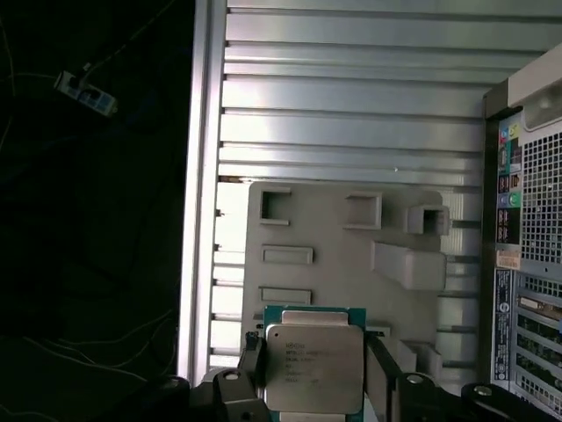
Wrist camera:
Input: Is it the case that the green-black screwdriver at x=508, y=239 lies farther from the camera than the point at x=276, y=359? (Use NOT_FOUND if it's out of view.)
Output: NOT_FOUND
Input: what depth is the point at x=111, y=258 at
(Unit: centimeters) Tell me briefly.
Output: Close to 123.7 cm.
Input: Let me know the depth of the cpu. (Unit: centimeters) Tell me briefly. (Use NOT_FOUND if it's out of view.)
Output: Close to 14.8 cm.
